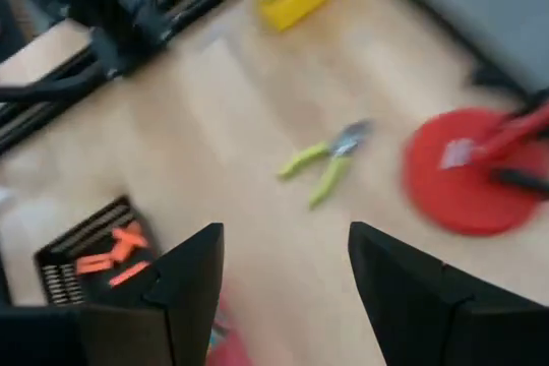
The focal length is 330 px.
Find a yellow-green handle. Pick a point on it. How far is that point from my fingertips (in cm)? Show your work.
Where the fingertips would meet: pixel (291, 237), depth ≈ 10.9 cm
Yellow-green handle: pixel (340, 162), depth ≈ 43.1 cm
Forward = object depth − fingertip depth = 43.1 − 10.9 = 32.2 cm
Right of the fingertips ≈ 9.5 cm
Down from the fingertips ≈ -4.3 cm
Distance = √(forward² + right² + down²) = √(32.2² + 9.5² + (-4.3)²) = 33.8 cm
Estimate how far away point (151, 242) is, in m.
0.45
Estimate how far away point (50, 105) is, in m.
0.55
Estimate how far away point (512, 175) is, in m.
0.33
